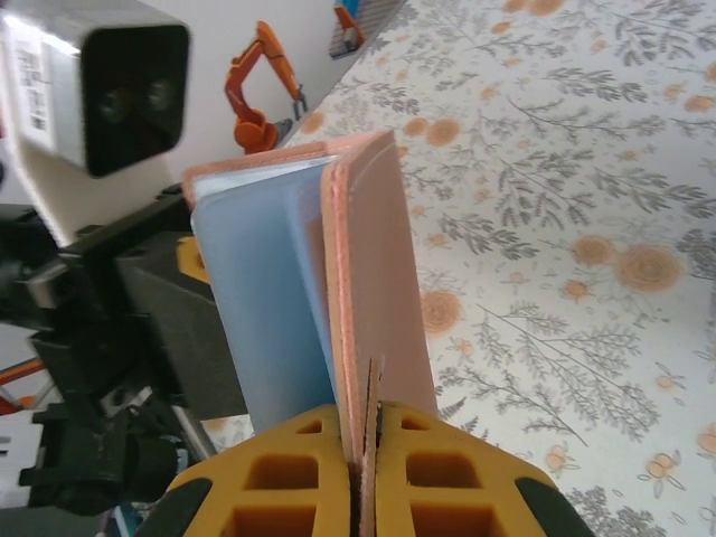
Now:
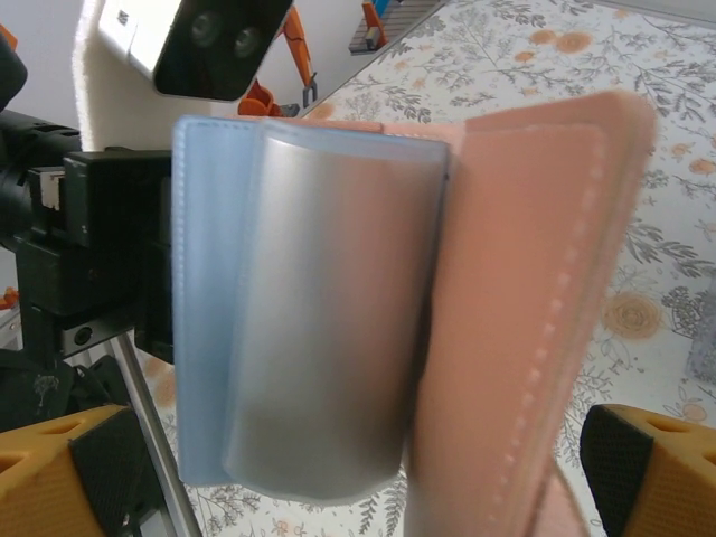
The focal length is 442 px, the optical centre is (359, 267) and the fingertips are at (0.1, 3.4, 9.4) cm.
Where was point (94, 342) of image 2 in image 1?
[128, 400]
